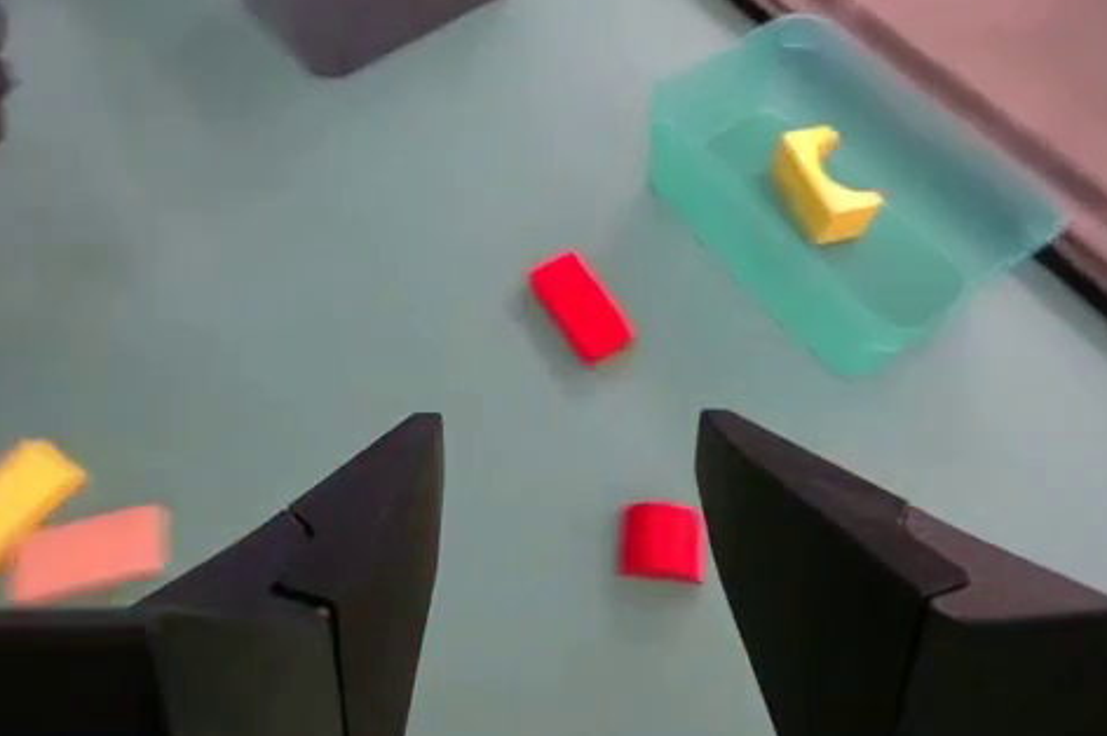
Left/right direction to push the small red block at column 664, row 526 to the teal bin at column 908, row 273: right.
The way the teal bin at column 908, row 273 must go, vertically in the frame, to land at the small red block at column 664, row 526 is down.
